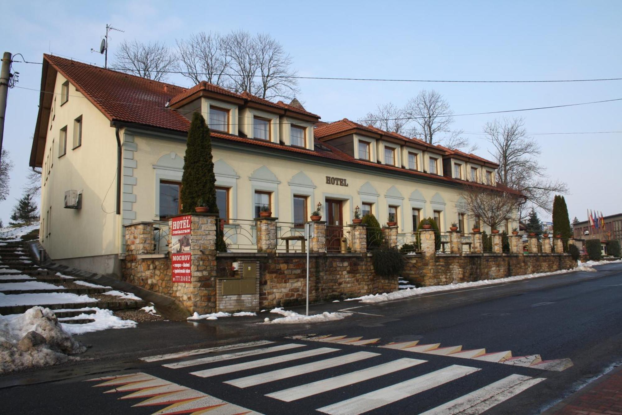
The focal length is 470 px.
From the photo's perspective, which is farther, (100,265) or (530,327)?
(100,265)

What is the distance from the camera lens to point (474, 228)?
79.0 feet

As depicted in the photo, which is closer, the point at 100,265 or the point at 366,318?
the point at 366,318

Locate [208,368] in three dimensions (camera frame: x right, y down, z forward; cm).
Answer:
(-145, 228, 666)

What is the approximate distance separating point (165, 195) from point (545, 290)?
46.0 feet

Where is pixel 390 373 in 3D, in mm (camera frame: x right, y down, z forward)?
(1040, 2178, 6148)

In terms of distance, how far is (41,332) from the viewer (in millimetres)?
7738

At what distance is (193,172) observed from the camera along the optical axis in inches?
550

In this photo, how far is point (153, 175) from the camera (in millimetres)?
15680

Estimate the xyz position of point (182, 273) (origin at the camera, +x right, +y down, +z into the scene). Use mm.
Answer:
(-3394, 1736, 12383)

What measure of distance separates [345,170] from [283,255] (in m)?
8.79

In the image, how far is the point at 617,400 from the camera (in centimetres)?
493

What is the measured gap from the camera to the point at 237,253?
1302 cm

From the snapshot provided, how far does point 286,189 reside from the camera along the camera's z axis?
19531 mm

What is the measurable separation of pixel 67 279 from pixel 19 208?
5373cm

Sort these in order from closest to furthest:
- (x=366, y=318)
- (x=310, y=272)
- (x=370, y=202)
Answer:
(x=366, y=318) < (x=310, y=272) < (x=370, y=202)

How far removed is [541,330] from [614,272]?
22.2m

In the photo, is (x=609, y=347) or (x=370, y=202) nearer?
(x=609, y=347)

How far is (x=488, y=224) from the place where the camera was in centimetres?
2956

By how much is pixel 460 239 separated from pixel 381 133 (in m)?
6.96

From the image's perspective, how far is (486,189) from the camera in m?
29.2

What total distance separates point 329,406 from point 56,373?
4241mm

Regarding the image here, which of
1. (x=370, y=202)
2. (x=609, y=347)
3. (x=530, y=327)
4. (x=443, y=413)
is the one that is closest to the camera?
(x=443, y=413)
